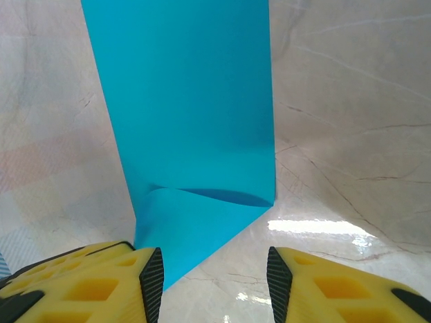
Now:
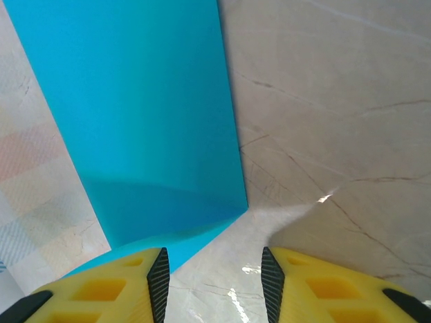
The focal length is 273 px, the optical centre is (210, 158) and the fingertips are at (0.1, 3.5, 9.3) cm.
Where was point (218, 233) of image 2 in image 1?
[246, 225]
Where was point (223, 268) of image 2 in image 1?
[247, 256]
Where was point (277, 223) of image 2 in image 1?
[298, 213]
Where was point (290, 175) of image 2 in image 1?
[310, 175]
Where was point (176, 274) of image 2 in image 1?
[202, 266]
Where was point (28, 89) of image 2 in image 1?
[89, 103]
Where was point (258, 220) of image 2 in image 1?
[282, 213]
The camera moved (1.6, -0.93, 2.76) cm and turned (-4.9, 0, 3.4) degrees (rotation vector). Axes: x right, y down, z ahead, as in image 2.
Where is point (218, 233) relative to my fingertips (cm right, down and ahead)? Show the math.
Match in image 1: (246, 225)
Lens distortion: small
Corrected for the turn = (246, 225) rotated by (4.9, 0, -3.4) degrees = (249, 199)
Disparity in y = 199 - 233 = -34 px
Pixels from centre = 199 - 158 = 41 px
Depth = (focal length × move down - pixels from centre × move ahead) / disparity = (273 × (-0.93) - 41 × 2.76) / (-34) = (-253.89 - 113.16) / (-34) = -367.05 / (-34) = 10.8 cm
Right of the camera = (x - centre x) × depth / focal length = (218 - 210) × 10.8 / 273 = 0.3 cm
Down from the camera = (y - centre y) × depth / focal length = (233 - 158) × 10.8 / 273 = 3.0 cm
Offset = (right, down, depth) - fingertips = (0.3, 3.0, 10.8) - (0.1, 3.5, 9.3) = (0.2, -0.5, 1.5) cm
If I closed now, would that point be between the fingertips? no
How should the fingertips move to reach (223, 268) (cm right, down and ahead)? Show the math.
Match in image 1: (247, 256)
Lens distortion: small
Corrected for the turn = (247, 256) rotated by (4.9, 0, -3.4) degrees = (251, 228)
Disparity in y = 228 - 268 = -40 px
Pixels from centre = 228 - 158 = 70 px
Depth = (focal length × move down - pixels from centre × move ahead) / disparity = (273 × (-0.93) - 70 × 2.76) / (-40) = (-253.89 - 193.2) / (-40) = -447.09 / (-40) = 11.2 cm
Right of the camera = (x - centre x) × depth / focal length = (223 - 210) × 11.2 / 273 = 0.5 cm
Down from the camera = (y - centre y) × depth / focal length = (268 - 158) × 11.2 / 273 = 4.5 cm
Offset = (right, down, depth) - fingertips = (0.5, 4.5, 11.2) - (0.1, 3.5, 9.3) = (0.4, 1.0, 1.9) cm
If I closed now, would that point be between the fingertips? maybe
